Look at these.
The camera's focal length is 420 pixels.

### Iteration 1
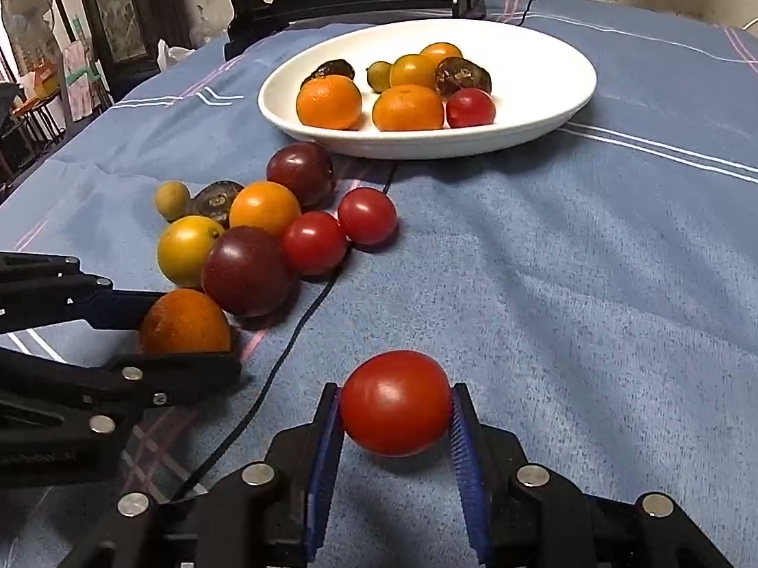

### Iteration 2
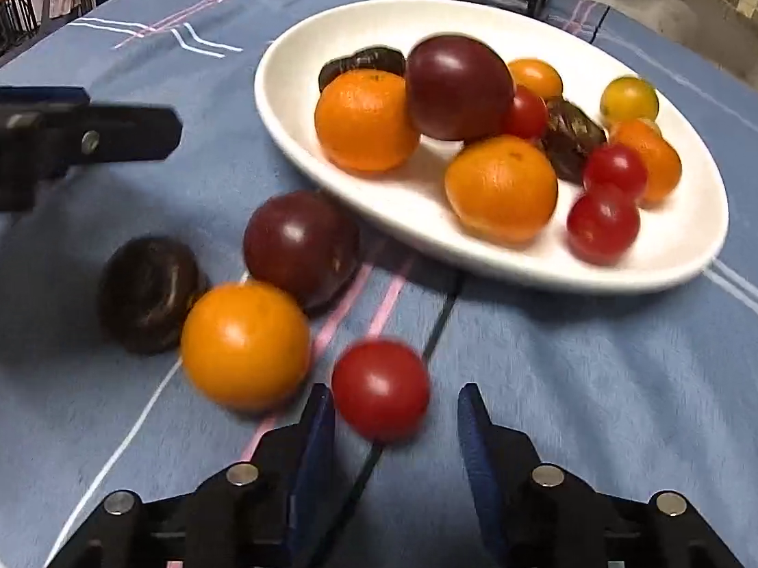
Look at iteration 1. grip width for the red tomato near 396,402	2.9 cm.
